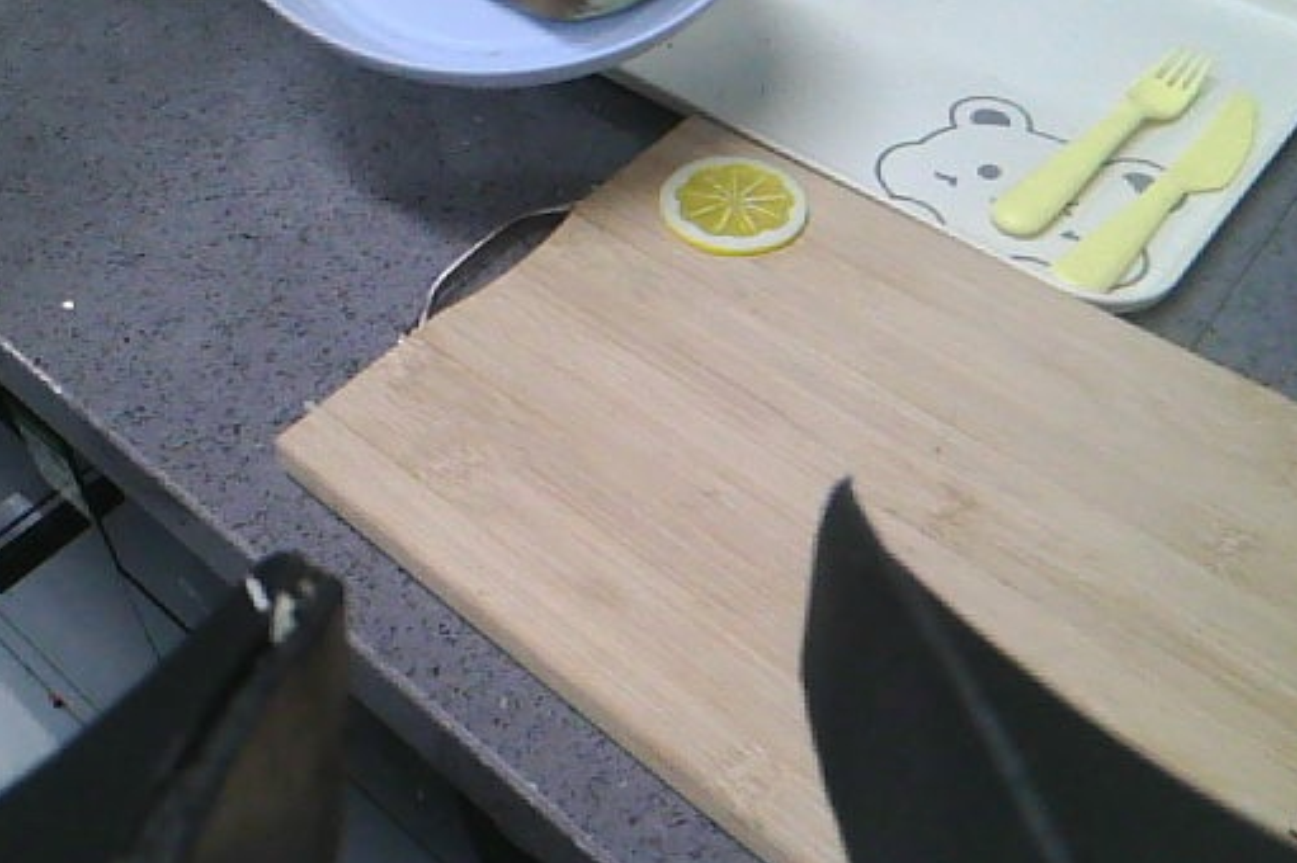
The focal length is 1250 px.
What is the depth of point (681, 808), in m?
0.346
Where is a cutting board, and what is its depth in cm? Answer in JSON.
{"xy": [605, 447], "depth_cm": 41.4}
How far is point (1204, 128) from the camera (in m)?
0.548
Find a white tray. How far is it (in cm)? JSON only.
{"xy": [915, 57], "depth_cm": 59.5}
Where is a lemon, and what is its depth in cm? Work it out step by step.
Location: (734, 206)
Endpoints: (661, 205), (805, 205)
Size in the image = 805 − 661 = 144 px
True size ≈ 5.7 cm
Distance = focal length × true size ÷ size in the image = 1250 × 5.7 ÷ 144 = 49.5 cm
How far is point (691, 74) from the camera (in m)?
0.587
